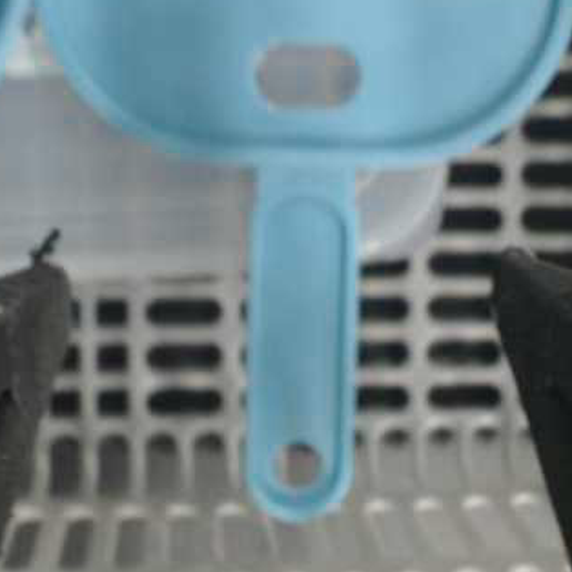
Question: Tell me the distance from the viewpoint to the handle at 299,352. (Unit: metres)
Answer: 0.277

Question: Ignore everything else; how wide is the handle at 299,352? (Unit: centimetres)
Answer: 2.6

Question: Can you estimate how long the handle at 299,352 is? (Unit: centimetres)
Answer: 8.4

